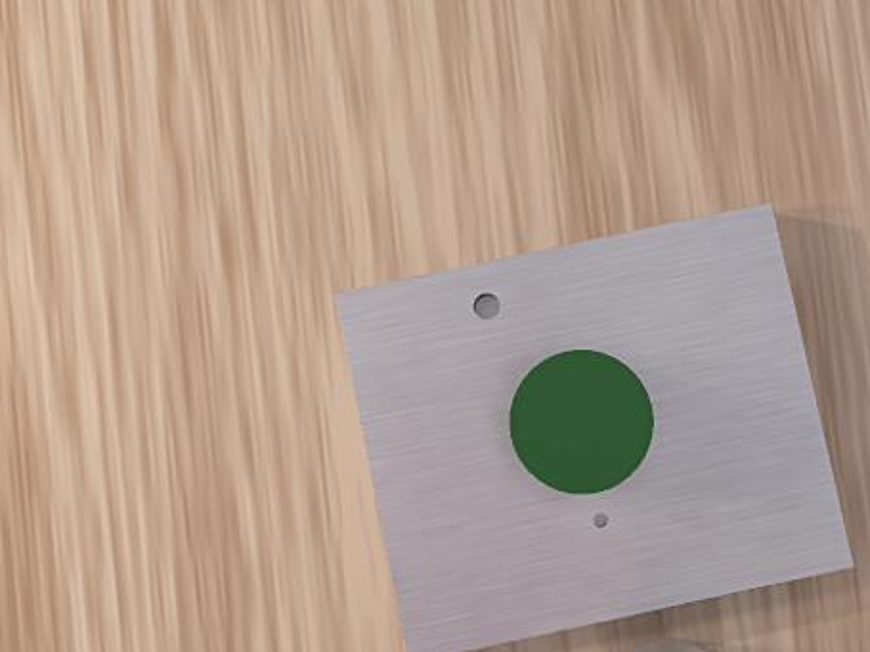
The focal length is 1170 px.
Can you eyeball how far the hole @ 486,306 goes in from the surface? Approximately 1.3 centimetres
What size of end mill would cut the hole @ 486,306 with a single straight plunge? Approximately 1.1 centimetres
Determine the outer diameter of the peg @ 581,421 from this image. Approximately 5.5 centimetres
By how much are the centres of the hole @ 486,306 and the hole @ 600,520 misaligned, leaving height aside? Approximately 10.0 centimetres
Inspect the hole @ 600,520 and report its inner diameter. Approximately 0.6 centimetres
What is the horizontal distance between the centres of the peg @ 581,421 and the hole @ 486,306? Approximately 6.1 centimetres
